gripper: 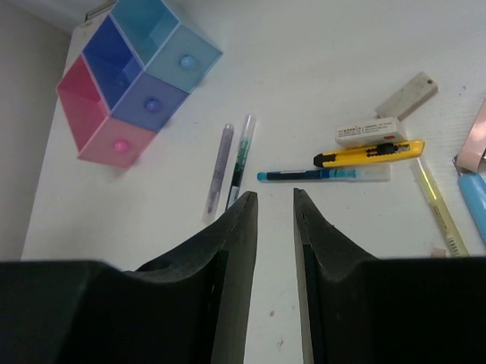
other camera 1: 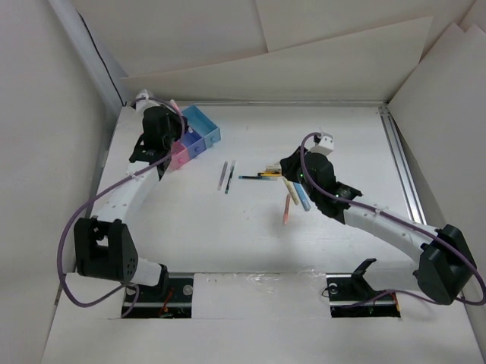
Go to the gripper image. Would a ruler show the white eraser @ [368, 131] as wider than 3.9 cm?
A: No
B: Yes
A: No

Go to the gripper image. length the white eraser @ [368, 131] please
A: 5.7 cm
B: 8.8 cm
A: 5.7 cm

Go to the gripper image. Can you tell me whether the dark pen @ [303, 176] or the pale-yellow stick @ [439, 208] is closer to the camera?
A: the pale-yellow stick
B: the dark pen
A: the pale-yellow stick

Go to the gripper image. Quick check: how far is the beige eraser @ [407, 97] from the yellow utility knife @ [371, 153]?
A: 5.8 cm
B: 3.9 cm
A: 5.8 cm

